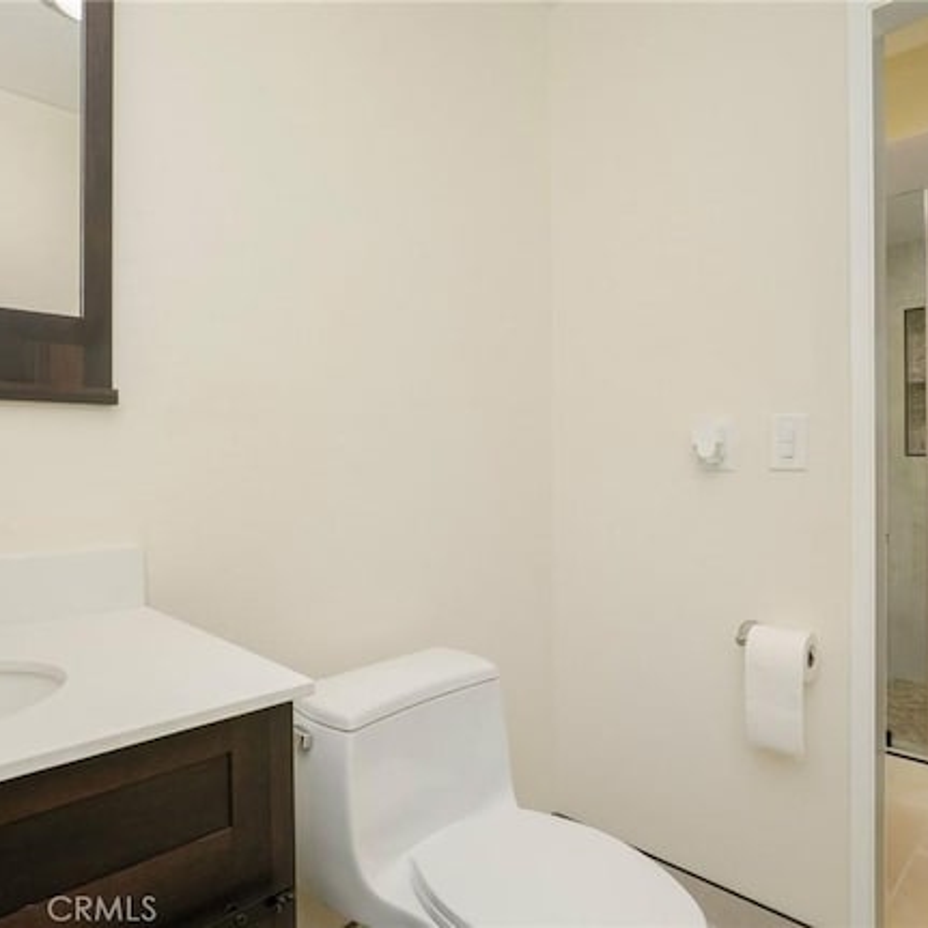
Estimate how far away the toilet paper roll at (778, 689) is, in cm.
155.2
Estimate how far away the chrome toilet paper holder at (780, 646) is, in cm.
163.5
